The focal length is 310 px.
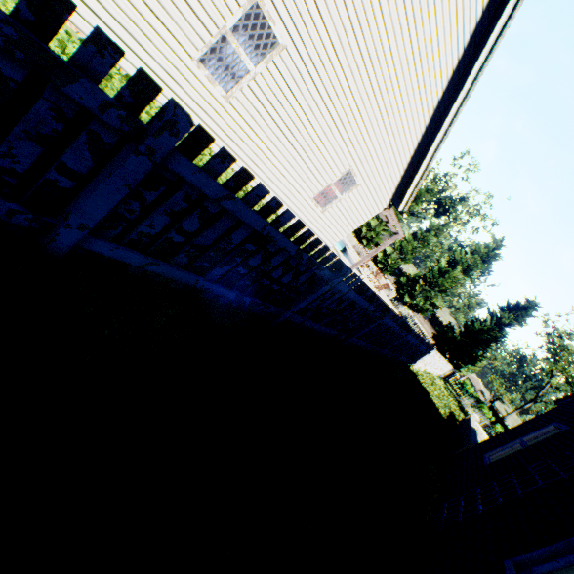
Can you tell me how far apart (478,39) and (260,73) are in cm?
575

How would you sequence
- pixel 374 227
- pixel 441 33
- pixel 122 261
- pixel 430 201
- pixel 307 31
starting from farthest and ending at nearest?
pixel 430 201
pixel 374 227
pixel 441 33
pixel 307 31
pixel 122 261

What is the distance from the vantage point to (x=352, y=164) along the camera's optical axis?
9.25m

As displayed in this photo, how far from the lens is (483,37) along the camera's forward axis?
24.3ft

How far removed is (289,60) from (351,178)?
4.66 metres

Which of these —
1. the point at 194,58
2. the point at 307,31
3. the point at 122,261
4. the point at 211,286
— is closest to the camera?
the point at 122,261

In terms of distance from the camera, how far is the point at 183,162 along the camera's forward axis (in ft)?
6.06

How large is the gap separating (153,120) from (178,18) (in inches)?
196

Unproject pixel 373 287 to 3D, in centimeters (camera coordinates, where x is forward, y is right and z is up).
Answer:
(2571, 717, -5)

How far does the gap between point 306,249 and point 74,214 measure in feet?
6.55

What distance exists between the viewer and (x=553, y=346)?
150ft

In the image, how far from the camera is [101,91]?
1.42 meters

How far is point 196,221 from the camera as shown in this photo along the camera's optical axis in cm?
231

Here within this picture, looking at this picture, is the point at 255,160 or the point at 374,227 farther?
the point at 374,227

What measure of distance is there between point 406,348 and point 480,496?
617 cm

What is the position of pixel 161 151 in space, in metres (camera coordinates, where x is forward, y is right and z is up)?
(1.69, -0.68, 0.74)

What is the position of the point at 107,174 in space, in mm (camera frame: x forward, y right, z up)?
(1722, -987, 622)

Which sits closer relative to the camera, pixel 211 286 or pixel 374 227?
pixel 211 286

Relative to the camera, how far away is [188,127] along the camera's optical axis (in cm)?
165

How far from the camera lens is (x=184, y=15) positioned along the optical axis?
501 cm

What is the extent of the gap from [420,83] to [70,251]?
9.07 meters

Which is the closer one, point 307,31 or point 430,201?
point 307,31

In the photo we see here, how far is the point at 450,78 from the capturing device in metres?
8.12
